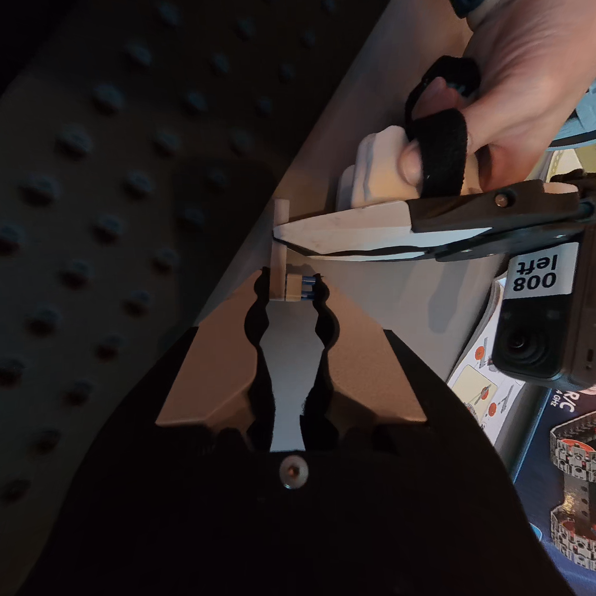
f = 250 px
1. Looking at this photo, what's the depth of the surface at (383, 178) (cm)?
11.9 centimeters
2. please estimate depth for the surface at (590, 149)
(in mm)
292 millimeters
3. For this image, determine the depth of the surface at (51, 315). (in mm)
98 millimeters
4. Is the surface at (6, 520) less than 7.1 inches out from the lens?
Yes
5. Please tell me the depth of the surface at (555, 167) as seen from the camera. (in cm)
26.0 centimeters
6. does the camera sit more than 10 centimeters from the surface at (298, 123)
Yes
